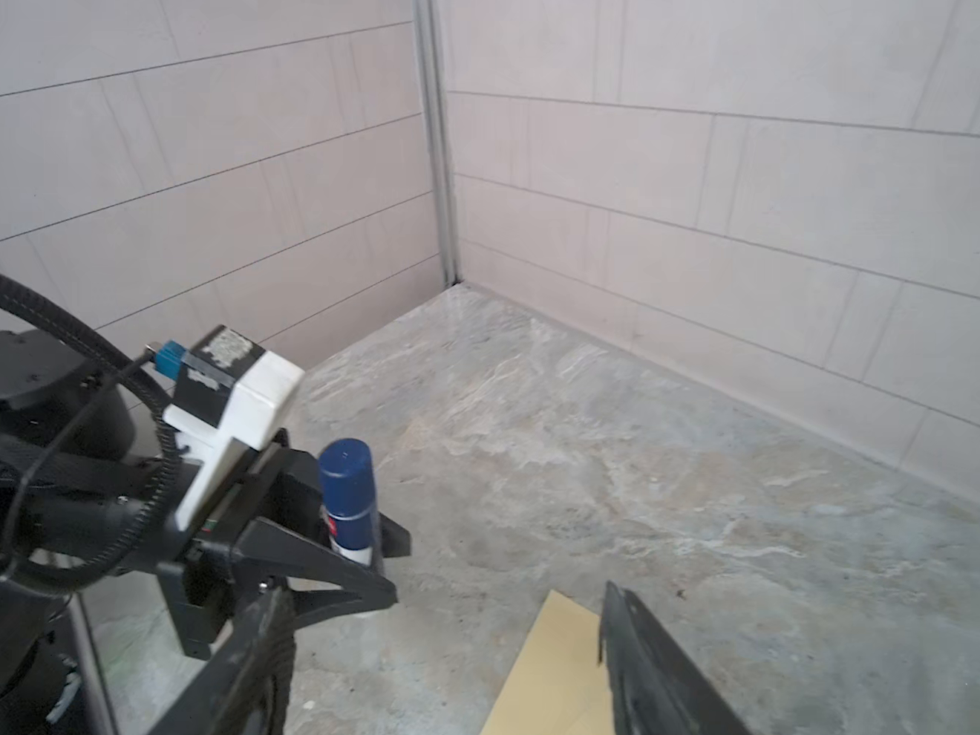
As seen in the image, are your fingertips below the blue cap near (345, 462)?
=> yes
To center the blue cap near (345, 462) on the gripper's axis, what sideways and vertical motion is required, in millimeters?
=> 44 to the left, 65 down
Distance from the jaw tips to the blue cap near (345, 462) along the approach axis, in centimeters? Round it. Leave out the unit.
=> 12
